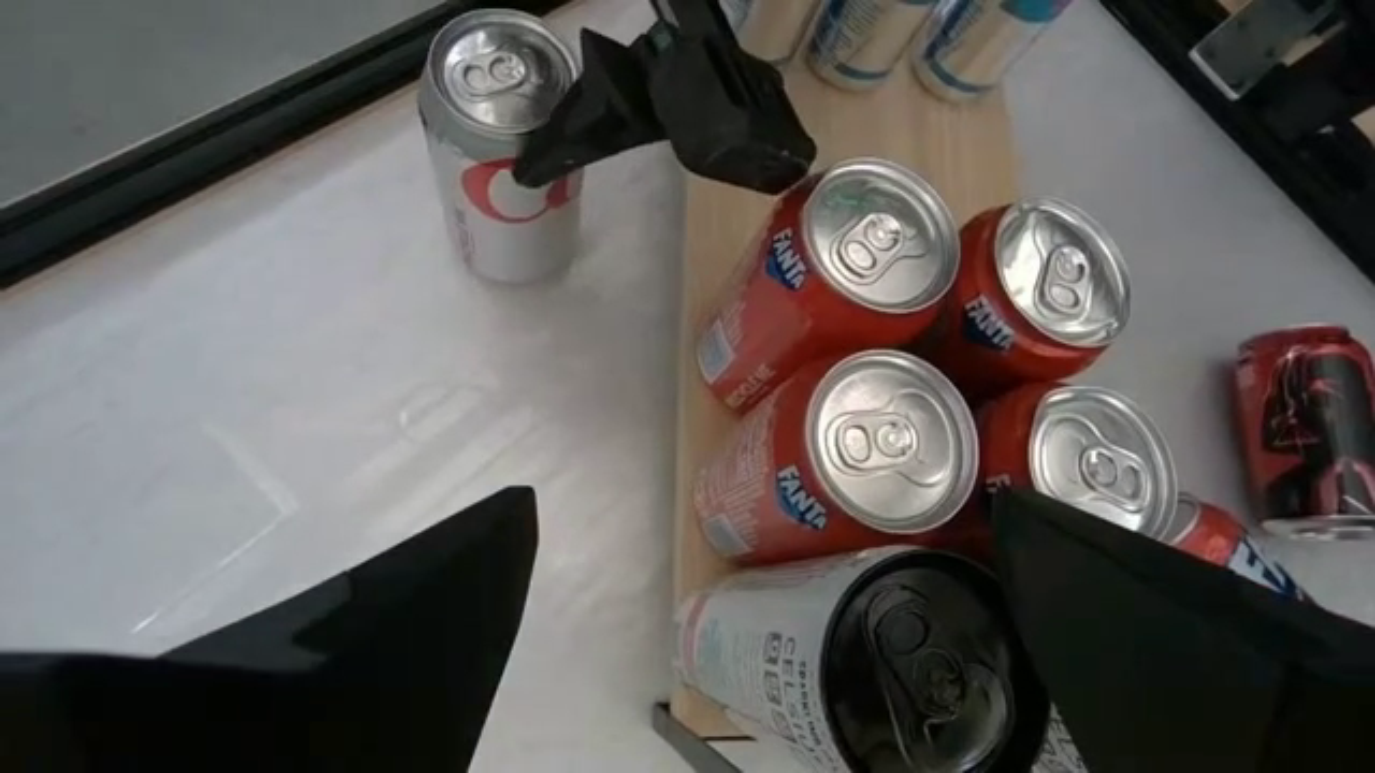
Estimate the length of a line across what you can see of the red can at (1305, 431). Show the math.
Actual span ≈ 12.5 cm
Endpoints: (1305, 327), (1305, 537)
Apparent span = 537 - 327 = 210 px
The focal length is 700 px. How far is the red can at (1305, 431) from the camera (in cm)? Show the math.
Distance = focal length * actual span / apparent span = 700 * 12.5 / 210 = 41.7 cm
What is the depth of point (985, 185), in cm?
39.6
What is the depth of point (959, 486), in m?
0.199
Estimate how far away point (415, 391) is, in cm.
33.1
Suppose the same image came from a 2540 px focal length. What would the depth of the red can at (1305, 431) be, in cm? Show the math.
Distance = focal length * actual span / apparent span = 2540 * 12.5 / 210 = 151.2 cm
